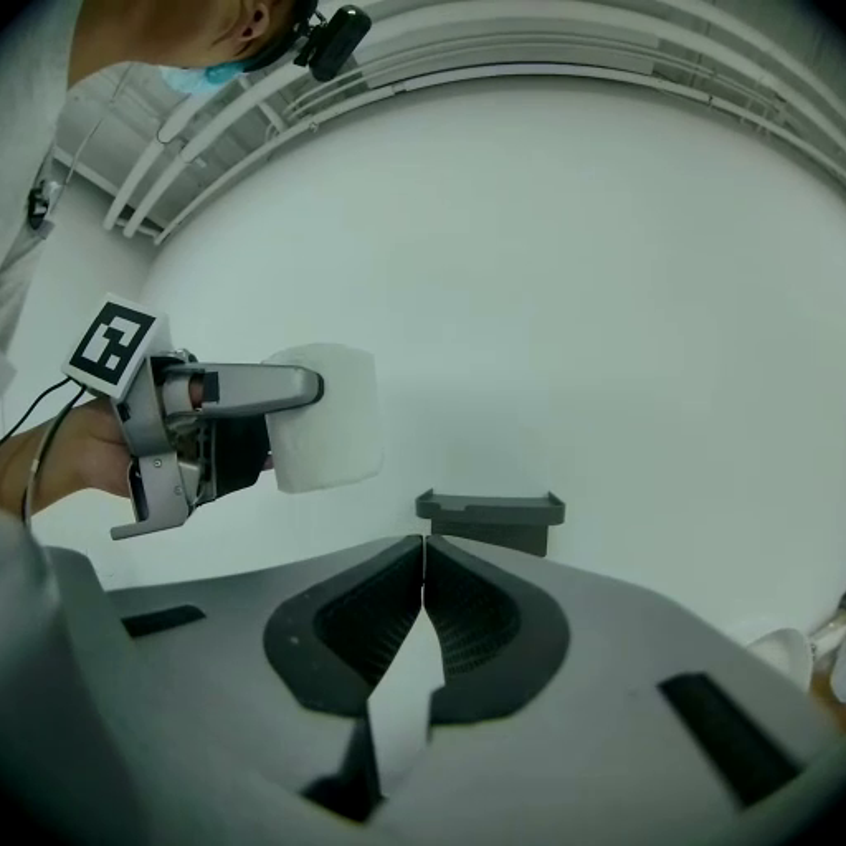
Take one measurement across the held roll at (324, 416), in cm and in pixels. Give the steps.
Physical size ≈ 10.8 cm
Edges: (315, 344), (333, 488)
Size in the image = √((333 − 315)² + (488 − 344)²) = 145 px
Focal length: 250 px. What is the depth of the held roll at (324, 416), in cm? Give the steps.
Distance from the camera = focal length × physical size / size in the image = 250 × 10.8 / 145 = 18.6 cm
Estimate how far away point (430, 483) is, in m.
0.36
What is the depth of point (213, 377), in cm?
13.4
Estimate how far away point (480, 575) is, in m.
0.07
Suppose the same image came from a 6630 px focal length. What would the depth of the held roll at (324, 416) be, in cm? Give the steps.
Distance from the camera = focal length × physical size / size in the image = 6630 × 10.8 / 145 = 493.8 cm
